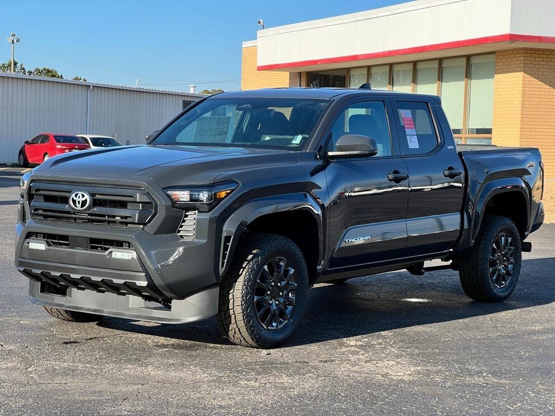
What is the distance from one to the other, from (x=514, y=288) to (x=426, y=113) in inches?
86.3

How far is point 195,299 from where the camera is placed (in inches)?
223

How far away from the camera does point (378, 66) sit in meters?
27.0

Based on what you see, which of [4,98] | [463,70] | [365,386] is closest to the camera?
[365,386]

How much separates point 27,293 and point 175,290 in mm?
3139

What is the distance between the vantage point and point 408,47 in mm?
23812

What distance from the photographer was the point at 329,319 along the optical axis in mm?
7254

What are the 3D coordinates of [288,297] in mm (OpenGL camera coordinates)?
(79, -664, -6188)

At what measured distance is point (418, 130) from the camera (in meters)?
7.53

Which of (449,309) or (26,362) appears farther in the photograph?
(449,309)

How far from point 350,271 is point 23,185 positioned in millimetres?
2668

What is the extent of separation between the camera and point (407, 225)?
23.4 feet

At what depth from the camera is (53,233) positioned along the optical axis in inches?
225

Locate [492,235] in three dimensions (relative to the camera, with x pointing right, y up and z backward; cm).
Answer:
(213, -28, -824)

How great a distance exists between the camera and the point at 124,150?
637 cm

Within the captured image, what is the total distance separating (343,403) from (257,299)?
1361 mm

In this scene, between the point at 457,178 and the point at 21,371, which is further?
the point at 457,178

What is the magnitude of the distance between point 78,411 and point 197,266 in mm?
1344

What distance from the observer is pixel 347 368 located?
560 cm

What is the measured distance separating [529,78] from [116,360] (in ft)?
62.0

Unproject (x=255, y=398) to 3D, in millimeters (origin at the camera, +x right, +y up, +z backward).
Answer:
(-127, -1106, -4809)

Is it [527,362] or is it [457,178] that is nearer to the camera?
[527,362]

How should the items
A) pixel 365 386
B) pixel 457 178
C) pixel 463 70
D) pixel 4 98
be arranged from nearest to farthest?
pixel 365 386
pixel 457 178
pixel 463 70
pixel 4 98
